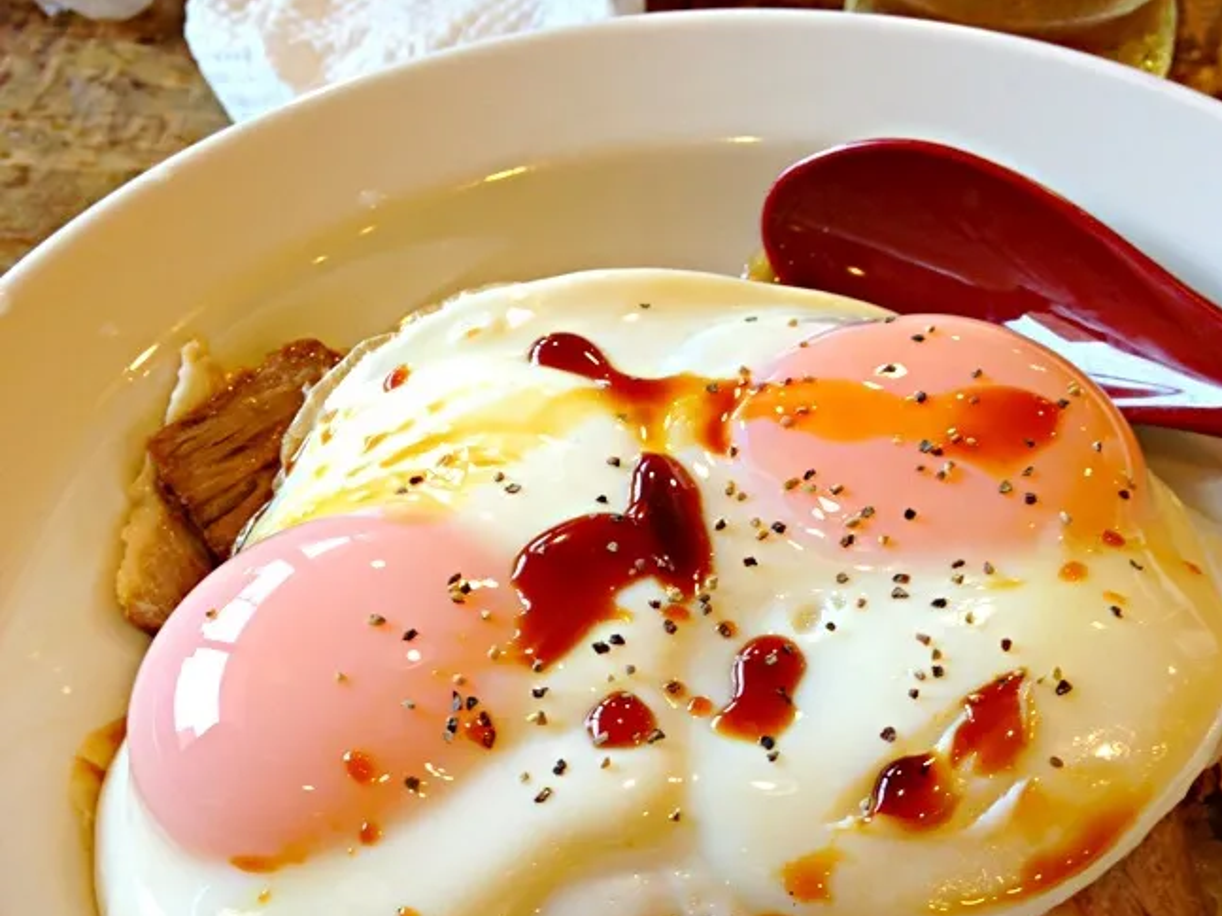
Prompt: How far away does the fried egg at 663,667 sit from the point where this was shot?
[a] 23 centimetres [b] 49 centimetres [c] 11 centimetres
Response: a

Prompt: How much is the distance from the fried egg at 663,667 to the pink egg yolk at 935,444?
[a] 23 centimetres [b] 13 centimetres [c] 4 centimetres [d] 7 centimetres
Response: c

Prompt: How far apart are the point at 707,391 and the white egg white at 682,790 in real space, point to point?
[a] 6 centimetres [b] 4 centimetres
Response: a

